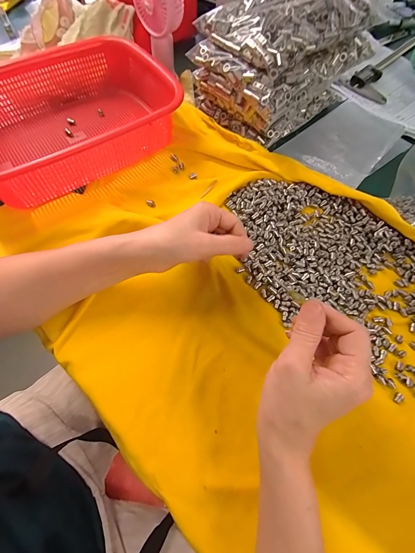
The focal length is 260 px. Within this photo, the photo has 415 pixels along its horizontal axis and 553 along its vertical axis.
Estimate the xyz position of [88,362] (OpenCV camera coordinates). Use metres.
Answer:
(-0.120, 0.086, 0.264)

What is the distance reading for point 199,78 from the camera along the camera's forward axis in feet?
1.189

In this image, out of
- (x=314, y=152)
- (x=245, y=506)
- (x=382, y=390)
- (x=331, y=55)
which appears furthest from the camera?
(x=314, y=152)

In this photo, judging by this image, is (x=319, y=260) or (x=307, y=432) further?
(x=319, y=260)

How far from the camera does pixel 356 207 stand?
0.348 metres

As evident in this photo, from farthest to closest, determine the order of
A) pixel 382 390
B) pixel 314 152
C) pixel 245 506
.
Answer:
pixel 314 152
pixel 382 390
pixel 245 506

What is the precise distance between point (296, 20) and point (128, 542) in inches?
28.17

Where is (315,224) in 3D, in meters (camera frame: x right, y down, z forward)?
(0.143, -0.070, 0.347)

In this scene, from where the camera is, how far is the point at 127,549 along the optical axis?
377 millimetres

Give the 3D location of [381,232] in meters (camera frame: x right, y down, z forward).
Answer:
(0.220, -0.058, 0.333)

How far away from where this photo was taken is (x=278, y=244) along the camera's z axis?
326mm

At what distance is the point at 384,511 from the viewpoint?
236 millimetres

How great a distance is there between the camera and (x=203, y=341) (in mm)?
280

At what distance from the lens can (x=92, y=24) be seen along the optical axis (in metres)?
0.373

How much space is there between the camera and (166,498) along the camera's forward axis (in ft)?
0.746

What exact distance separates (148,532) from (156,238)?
1.463 feet

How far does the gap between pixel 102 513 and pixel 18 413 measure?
185mm

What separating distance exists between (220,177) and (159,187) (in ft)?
0.282

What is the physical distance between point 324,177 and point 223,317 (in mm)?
238

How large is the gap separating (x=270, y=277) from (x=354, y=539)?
23.2cm

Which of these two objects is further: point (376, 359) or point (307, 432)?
point (376, 359)

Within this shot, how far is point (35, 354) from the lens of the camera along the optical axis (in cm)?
98.6

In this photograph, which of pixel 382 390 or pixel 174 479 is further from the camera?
pixel 382 390
